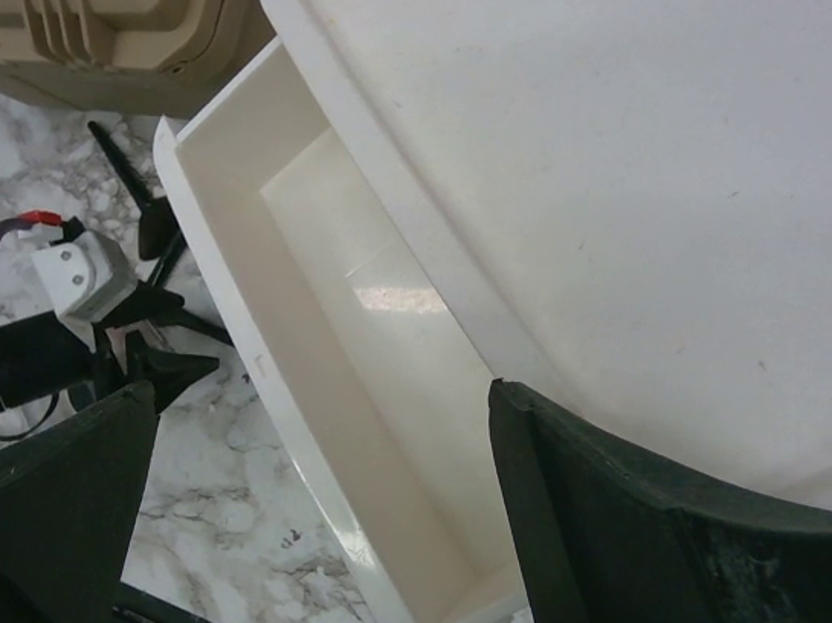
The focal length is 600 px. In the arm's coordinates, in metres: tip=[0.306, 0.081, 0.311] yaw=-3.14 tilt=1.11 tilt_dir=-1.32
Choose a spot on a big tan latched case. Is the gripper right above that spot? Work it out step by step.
Big tan latched case: at (54, 6)
Where the gripper would land: (468, 406)
Gap right in the picture ≈ -0.230 m
Gap up in the picture ≈ 0.246 m
Picture right, in the arm's axes = (cos(yaw), sin(yaw)) = (cos(-3.14), sin(-3.14)) = (-1.000, -0.002)
Picture up, in the arm's axes = (-sin(yaw), cos(yaw)) = (0.002, -1.000)
Move = gap right × picture right + gap up × picture up = -0.230 × (-1.000, -0.002) + 0.246 × (0.002, -1.000) = (0.230, -0.246) m
Goal = tip + move = (0.306, 0.081) + (0.230, -0.246) = (0.536, -0.165) m
Distance to move = √(0.230² + (-0.246)²) = 0.337 m
Lined up (within 0.02 m)? 0.337 ≥ 0.02, so no
